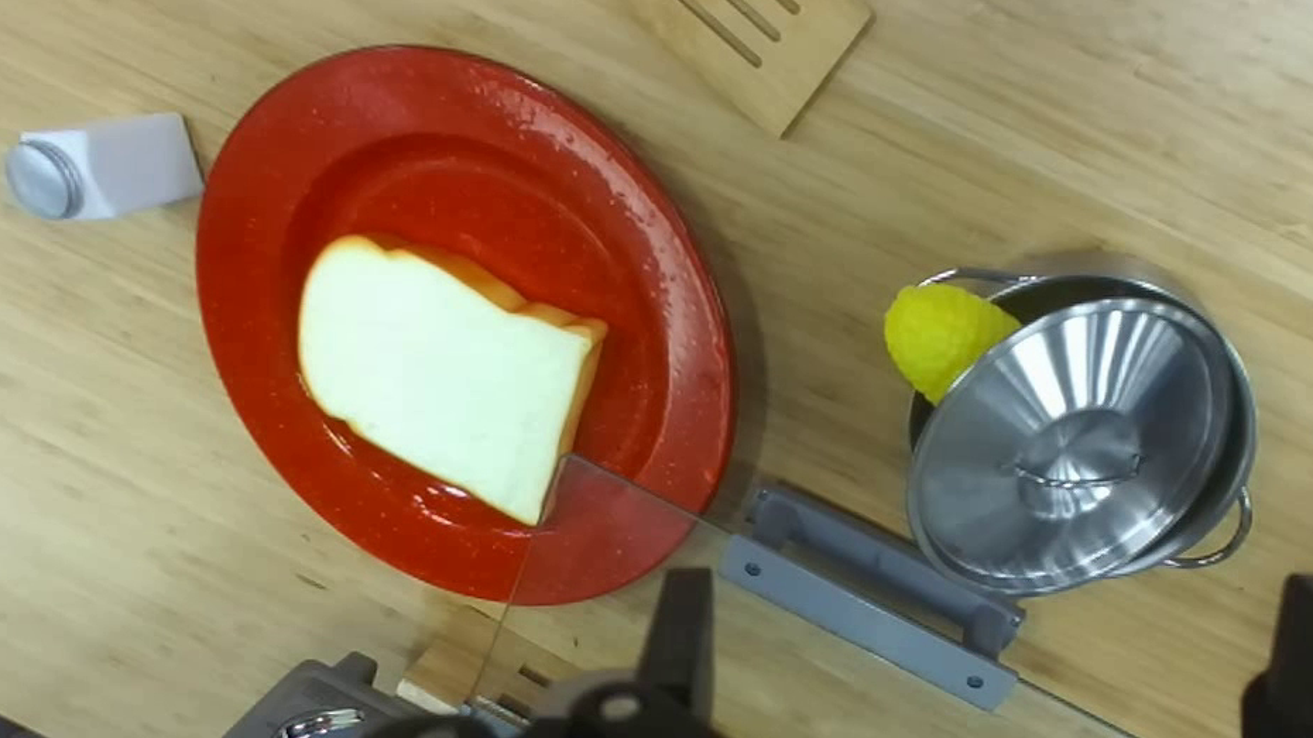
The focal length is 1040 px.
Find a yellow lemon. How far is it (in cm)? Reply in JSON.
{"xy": [943, 325], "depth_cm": 32.9}
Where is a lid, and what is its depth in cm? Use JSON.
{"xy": [1075, 433], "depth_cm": 35.0}
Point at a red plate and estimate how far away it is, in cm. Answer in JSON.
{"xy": [410, 144], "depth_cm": 44.0}
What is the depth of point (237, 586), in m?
0.59
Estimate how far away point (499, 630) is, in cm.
52.6
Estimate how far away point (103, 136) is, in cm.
42.6
